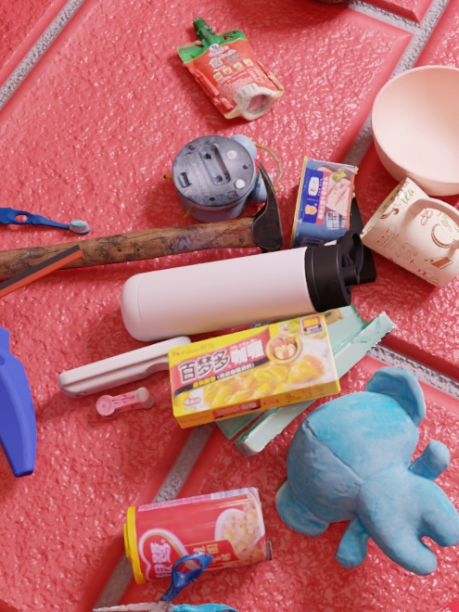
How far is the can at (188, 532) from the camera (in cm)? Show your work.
Opposite edges: (124, 547), (264, 523)
True size ≈ 12.6 cm
Size in the image = sqrt((264 - 124)^2 + (547 - 523)^2) = 142 px
Focal length ≈ 850 px
Depth = focal length * true size / size in the image = 850 * 12.6 / 142 = 75.4 cm
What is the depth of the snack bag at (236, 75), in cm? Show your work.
Opposite edges: (194, 20), (265, 113)
True size ≈ 13.7 cm
Size in the image = sqrt((265 - 194)^2 + (113 - 20)^2) = 117 px
Depth = focal length * true size / size in the image = 850 * 13.7 / 117 = 99.5 cm
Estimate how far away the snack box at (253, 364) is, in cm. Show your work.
Opposite edges: (170, 389), (332, 352)
True size ≈ 15.3 cm
Size in the image = sqrt((332 - 170)^2 + (389 - 352)^2) = 166 px
Depth = focal length * true size / size in the image = 850 * 15.3 / 166 = 78.3 cm
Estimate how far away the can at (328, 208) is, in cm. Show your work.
Opposite edges: (330, 162), (318, 245)
True size ≈ 8.8 cm
Size in the image = sqrt((330 - 318)^2 + (245 - 162)^2) = 84 px
Depth = focal length * true size / size in the image = 850 * 8.8 / 84 = 89.0 cm
